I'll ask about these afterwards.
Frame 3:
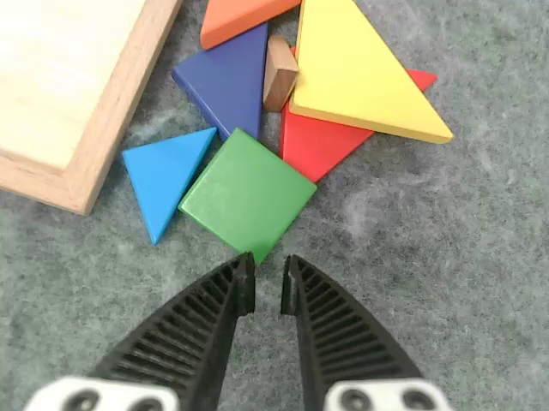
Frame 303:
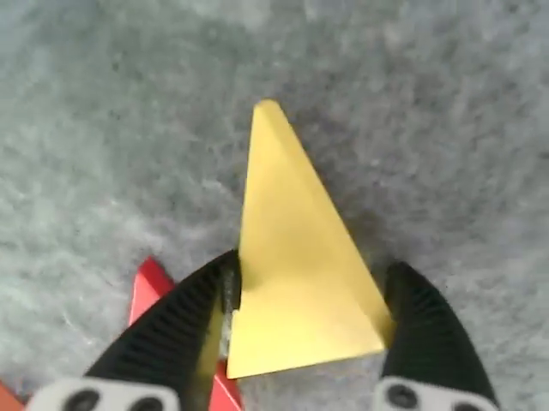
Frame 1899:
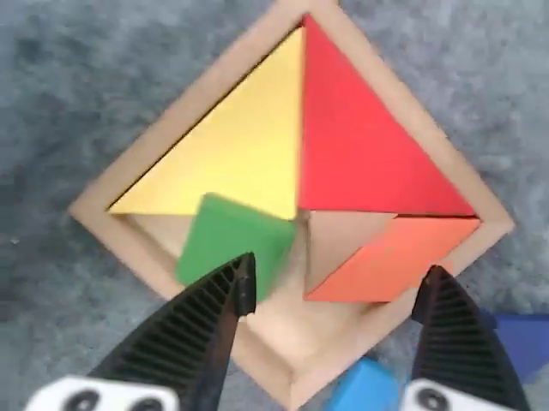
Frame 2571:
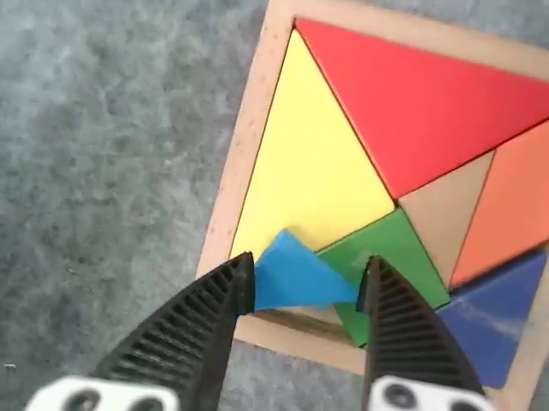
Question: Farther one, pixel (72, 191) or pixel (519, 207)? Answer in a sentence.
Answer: The more distant is pixel (72, 191).

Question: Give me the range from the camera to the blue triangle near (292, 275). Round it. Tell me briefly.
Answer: 13 cm or so.

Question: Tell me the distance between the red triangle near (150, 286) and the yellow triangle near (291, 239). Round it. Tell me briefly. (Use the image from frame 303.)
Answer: About 5 cm, straight-line.

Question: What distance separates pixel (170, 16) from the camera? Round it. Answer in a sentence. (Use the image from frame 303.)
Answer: I'd estimate 10 cm.

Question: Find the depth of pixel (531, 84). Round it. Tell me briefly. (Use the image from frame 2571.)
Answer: Looks like 13 cm.

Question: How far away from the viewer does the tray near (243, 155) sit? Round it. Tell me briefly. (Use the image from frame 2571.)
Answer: Somewhere near 13 cm.

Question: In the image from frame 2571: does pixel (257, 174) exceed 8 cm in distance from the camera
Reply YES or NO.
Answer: YES

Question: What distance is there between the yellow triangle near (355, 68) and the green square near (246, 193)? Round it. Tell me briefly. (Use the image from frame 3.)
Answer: 7 cm or so.

